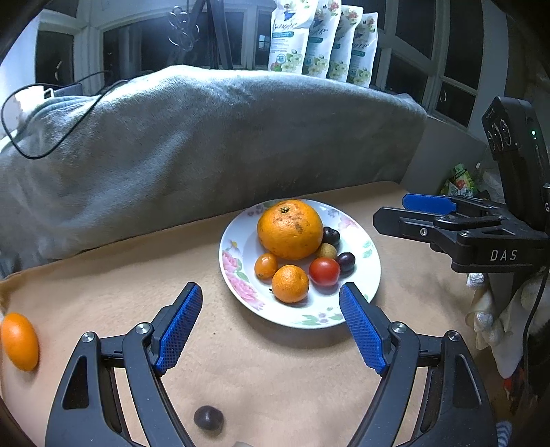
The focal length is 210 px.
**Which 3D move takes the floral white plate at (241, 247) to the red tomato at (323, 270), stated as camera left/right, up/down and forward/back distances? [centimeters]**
right by 8.7 cm, down by 2.2 cm and back by 2.7 cm

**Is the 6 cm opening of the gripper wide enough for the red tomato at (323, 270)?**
yes

